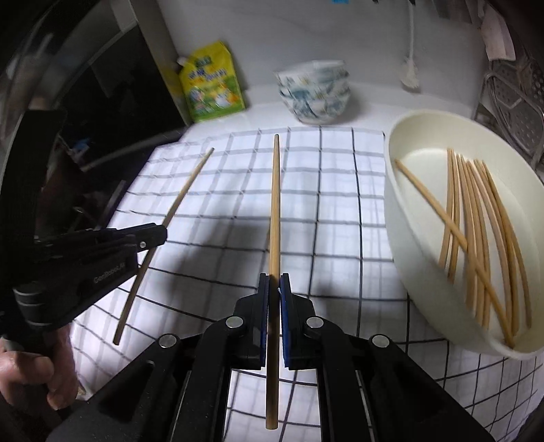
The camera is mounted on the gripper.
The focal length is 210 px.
Prompt: How far away from the viewer does the spot at pixel (446, 229) sit, in millimetres? Leave out the unit.
Response: 155

Prompt: If you measured straight from the spot at pixel (338, 121) to the spot at pixel (147, 198) with a ruler, what would you get, in millimetres? Leave out the unit.
Response: 349

Prompt: Between the spot at pixel (227, 279) and the spot at pixel (196, 108), how much farther out is the latter, in millimetres? Leave out the unit.
Response: 212

Prompt: What depth would a depth sensor at the camera report for the spot at pixel (338, 121), in millimetres? Leave out the unit.
Response: 328

Prompt: What's the 3D distance the spot at pixel (255, 355) to the spot at pixel (227, 279), in millimetres? Leave out the unit.
Response: 143

Prompt: How far are the spot at pixel (309, 257) and the spot at pixel (196, 108) from each other, in millimetres? Leave out the unit.
Response: 419

Prompt: I'd like to know which is nearer the camera: the spot at pixel (255, 355) or the spot at pixel (147, 198).
Response: spot at pixel (255, 355)

